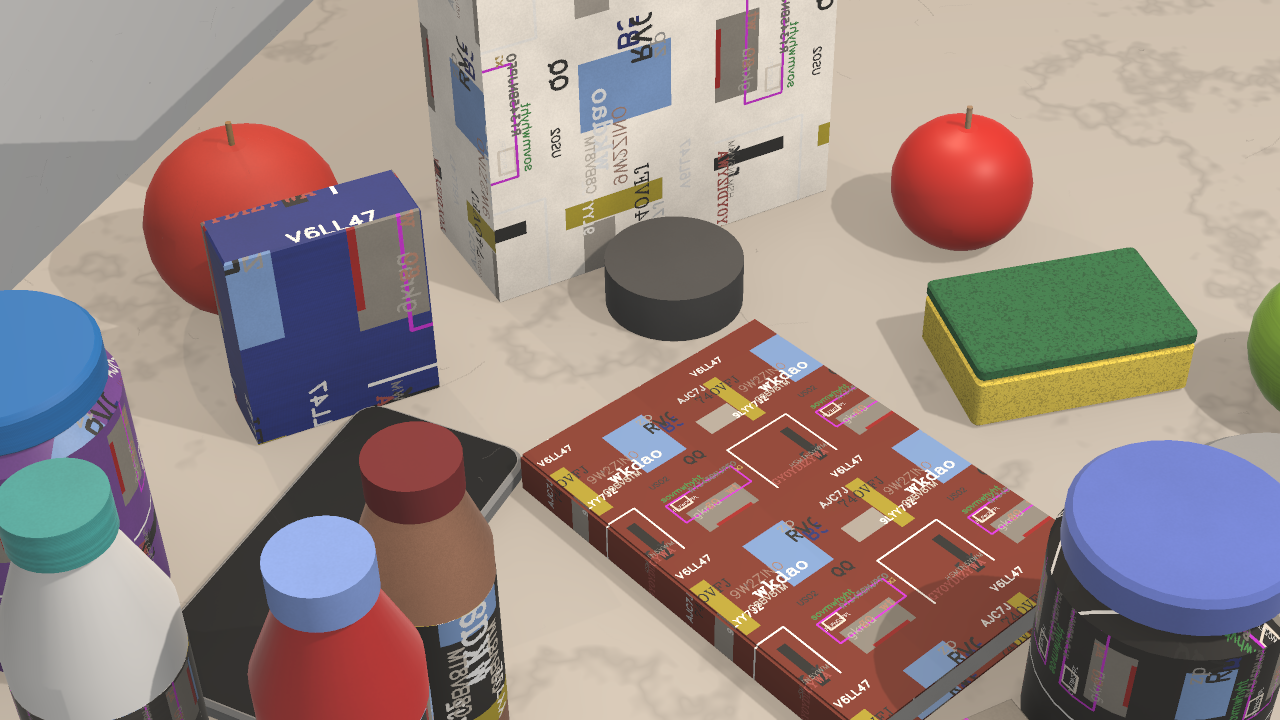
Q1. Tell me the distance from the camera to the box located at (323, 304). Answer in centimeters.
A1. 70.8 centimeters.

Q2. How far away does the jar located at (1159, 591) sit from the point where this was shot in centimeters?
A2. Looks like 53.8 centimeters.

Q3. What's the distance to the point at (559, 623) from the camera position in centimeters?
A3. That's 66.2 centimeters.

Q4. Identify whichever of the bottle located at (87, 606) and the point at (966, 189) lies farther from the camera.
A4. It's the point at (966, 189).

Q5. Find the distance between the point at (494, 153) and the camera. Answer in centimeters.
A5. Close to 75.3 centimeters.

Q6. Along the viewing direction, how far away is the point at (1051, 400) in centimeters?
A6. The point at (1051, 400) sits about 73.6 centimeters away.

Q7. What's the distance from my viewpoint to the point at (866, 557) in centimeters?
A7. The depth is 66.1 centimeters.

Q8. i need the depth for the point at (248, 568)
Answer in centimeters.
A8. Estimated at 67.3 centimeters.

